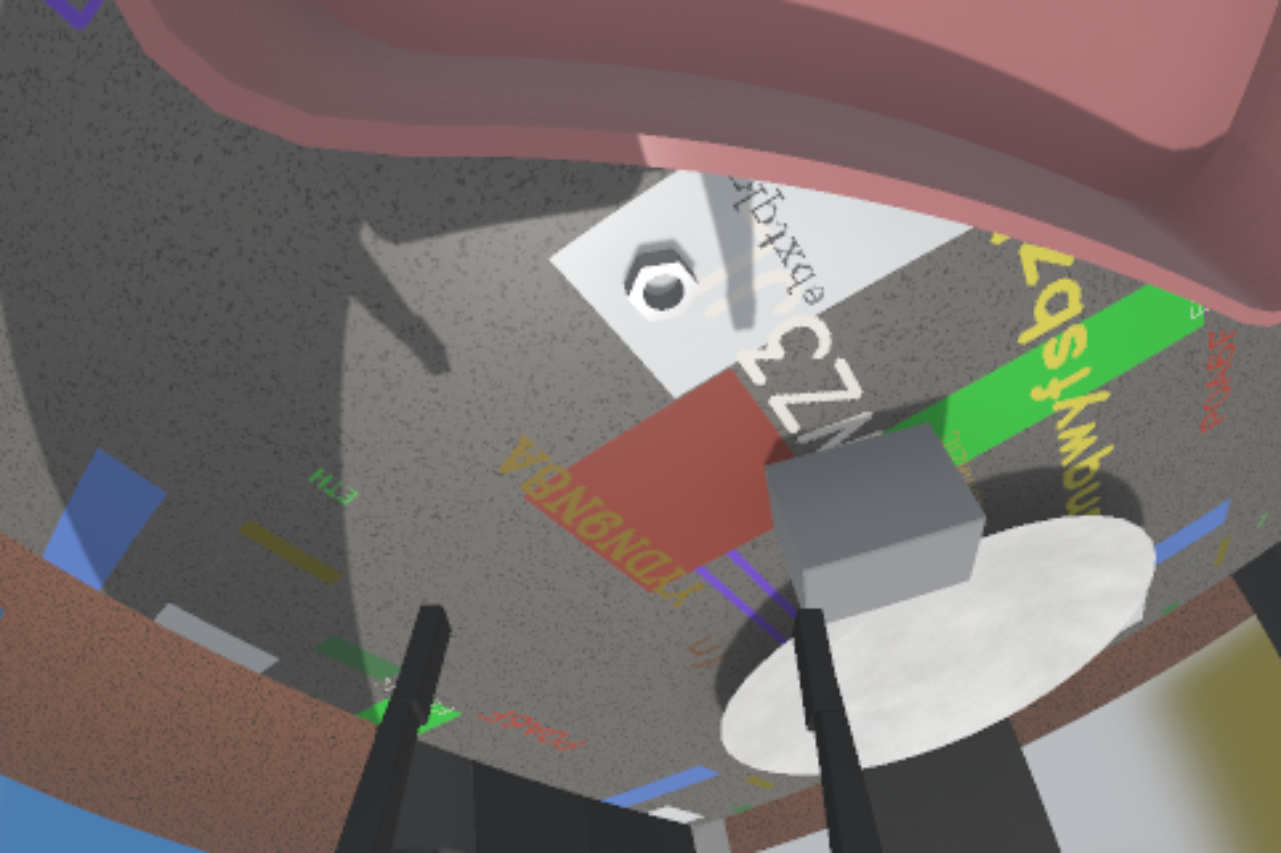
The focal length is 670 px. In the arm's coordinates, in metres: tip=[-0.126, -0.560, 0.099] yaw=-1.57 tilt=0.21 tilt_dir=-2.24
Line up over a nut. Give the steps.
Nut: pixel (668, 298)
Spot straight below the gripper: (587, 398)
Error right in the image ≈ 0.023 m
Error up in the image ≈ 0.033 m
Image right, in the arm's axes = (cos(yaw), sin(yaw)) = (cos(-1.57), sin(-1.57)) = (0.001, -1.000)
Image up, in the arm's axes = (-sin(yaw), cos(yaw)) = (1.000, 0.001)
Move = error right × image right + error up × image up = 0.023 × (0.001, -1.000) + 0.033 × (1.000, 0.001) = (0.033, -0.023) m
New position = tip + move = (-0.126, -0.560) + (0.033, -0.023) = (-0.093, -0.583) m
Length of the move = √(0.033² + (-0.023)²) = 0.040 m
Already lined up (within 0.02 m)? 0.040 ≥ 0.02, so no
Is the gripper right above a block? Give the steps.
Block: pixel (873, 522)
Spot straight below the gripper: (587, 398)
Error right in the image ≈ 0.082 m
Error up in the image ≈ -0.030 m
Image right, in the arm's axes = (cos(yaw), sin(yaw)) = (cos(-1.57), sin(-1.57)) = (0.001, -1.000)
Image up, in the arm's axes = (-sin(yaw), cos(yaw)) = (1.000, 0.001)
Move = error right × image right + error up × image up = 0.082 × (0.001, -1.000) + (-0.030) × (1.000, 0.001) = (-0.030, -0.082) m
New position = tip + move = (-0.126, -0.560) + (-0.030, -0.082) = (-0.156, -0.642) m
Length of the move = √((-0.030)² + (-0.082)²) = 0.087 m
Lined up (within 0.02 m)? 0.087 ≥ 0.02, so no
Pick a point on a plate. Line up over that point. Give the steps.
Plate: pixel (955, 647)
Spot straight below the gripper: (587, 398)
Error right in the image ≈ 0.192 m
Error up in the image ≈ -0.196 m
Image right, in the arm's axes = (cos(yaw), sin(yaw)) = (cos(-1.57), sin(-1.57)) = (0.001, -1.000)
Image up, in the arm's axes = (-sin(yaw), cos(yaw)) = (1.000, 0.001)
Move = error right × image right + error up × image up = 0.192 × (0.001, -1.000) + (-0.196) × (1.000, 0.001) = (-0.196, -0.192) m
New position = tip + move = (-0.126, -0.560) + (-0.196, -0.192) = (-0.322, -0.752) m
Length of the move = √((-0.196)² + (-0.192)²) = 0.274 m
Already lined up (within 0.02 m)? 0.274 ≥ 0.02, so no
